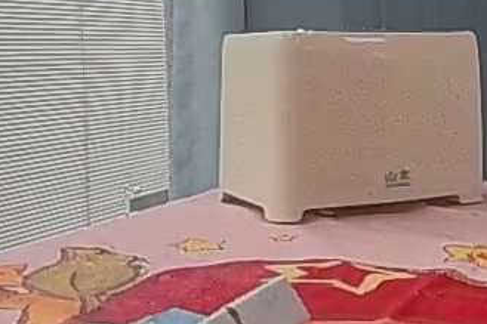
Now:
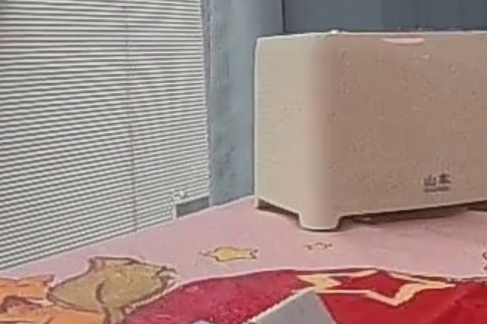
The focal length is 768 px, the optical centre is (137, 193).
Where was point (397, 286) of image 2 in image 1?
[362, 276]
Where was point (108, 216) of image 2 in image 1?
[64, 210]
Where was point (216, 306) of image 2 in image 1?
[189, 294]
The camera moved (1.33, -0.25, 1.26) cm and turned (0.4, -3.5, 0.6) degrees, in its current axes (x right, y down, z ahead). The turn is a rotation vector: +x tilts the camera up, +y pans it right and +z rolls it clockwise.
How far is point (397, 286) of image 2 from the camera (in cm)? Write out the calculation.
In image 1: (362, 276)
Lens distortion: too large to triangulate
Depth by eye: about 45.0 cm
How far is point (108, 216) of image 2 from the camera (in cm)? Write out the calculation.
In image 1: (64, 210)
Lens distortion: small
With the camera's turn undone = (64, 210) rotated by (-0.4, 3.5, -0.6) degrees = (111, 216)
Parallax in x = 111 - 108 = 3 px, too small to triangulate
Depth by eye: about 125.2 cm
